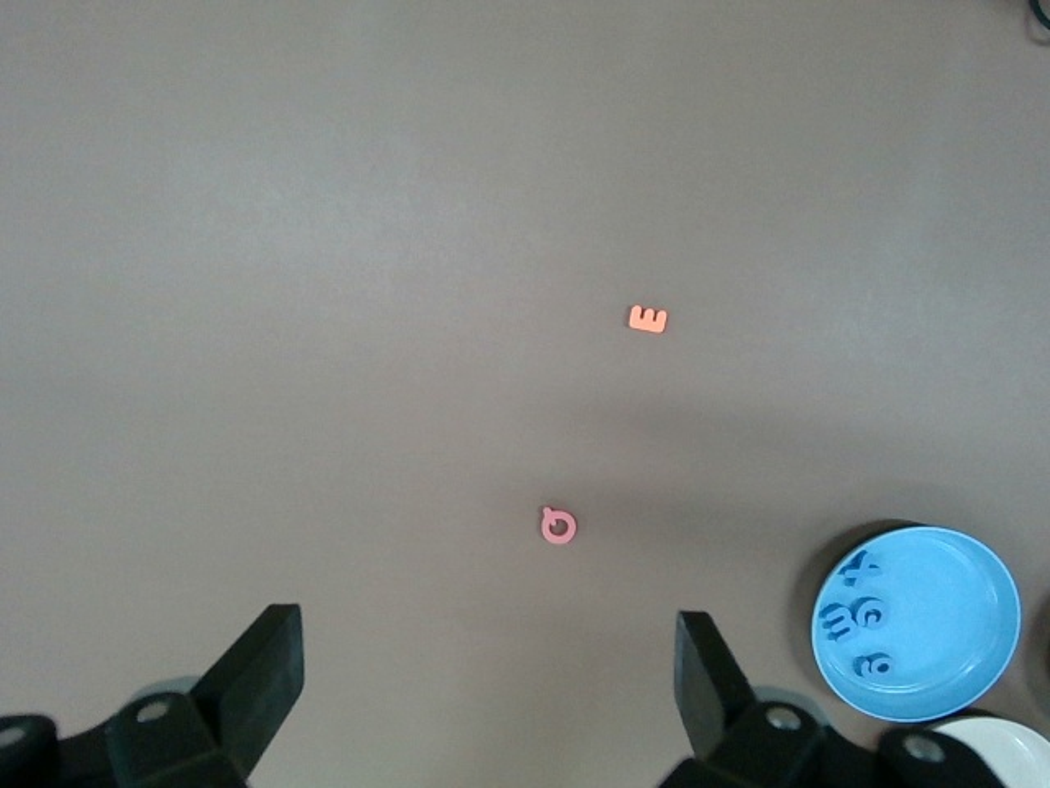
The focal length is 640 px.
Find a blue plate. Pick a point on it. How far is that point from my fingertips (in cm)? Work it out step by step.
Where the fingertips would meet: pixel (490, 641), depth ≈ 16.4 cm
Blue plate: pixel (916, 614), depth ≈ 62.1 cm
Forward = object depth − fingertip depth = 62.1 − 16.4 = 45.7 cm
Right of the fingertips ≈ 39.1 cm
Down from the fingertips ≈ 14.8 cm
Straight-line distance = √(forward² + right² + down²) = √(45.7² + 39.1² + 14.8²) = 61.9 cm
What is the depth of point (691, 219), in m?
0.575
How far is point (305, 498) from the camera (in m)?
0.612
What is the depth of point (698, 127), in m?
0.564
